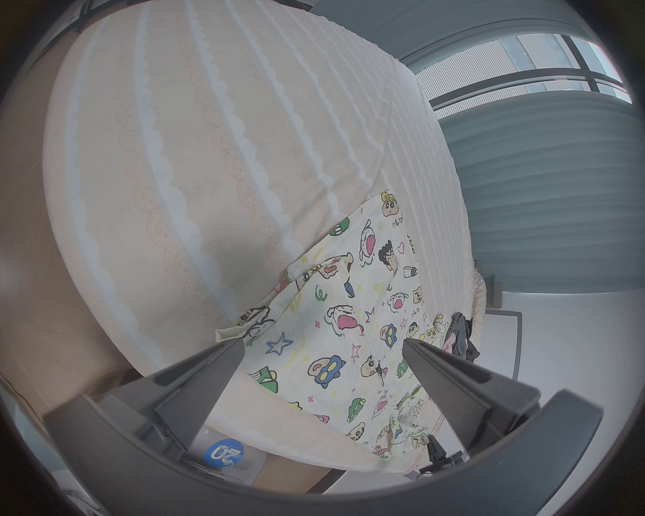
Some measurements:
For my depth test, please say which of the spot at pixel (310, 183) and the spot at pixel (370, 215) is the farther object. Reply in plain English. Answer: The spot at pixel (370, 215) lies farther out.
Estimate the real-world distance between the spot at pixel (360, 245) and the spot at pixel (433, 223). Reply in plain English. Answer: approx 35.5 cm
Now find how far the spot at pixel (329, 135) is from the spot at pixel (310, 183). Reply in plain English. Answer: It comes to 9.2 cm.
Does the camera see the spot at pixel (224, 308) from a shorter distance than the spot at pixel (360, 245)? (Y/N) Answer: Y
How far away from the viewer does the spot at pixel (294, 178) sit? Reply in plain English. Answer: About 17.6 cm.
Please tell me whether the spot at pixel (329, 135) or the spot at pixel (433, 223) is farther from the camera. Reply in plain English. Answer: I'd go with the spot at pixel (433, 223).
